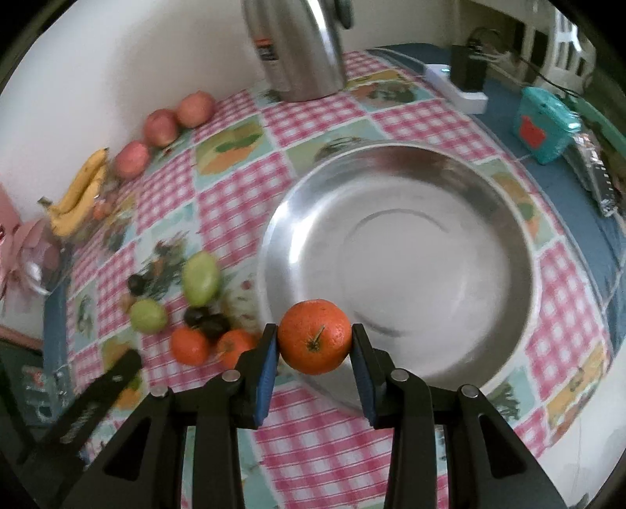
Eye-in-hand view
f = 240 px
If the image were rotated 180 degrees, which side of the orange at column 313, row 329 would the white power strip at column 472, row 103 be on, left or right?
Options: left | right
left
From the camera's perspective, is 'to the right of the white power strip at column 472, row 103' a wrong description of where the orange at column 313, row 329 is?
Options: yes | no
yes
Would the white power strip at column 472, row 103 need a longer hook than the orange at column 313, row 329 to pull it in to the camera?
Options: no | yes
yes
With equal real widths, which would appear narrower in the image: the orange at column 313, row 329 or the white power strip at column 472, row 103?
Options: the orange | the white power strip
the white power strip
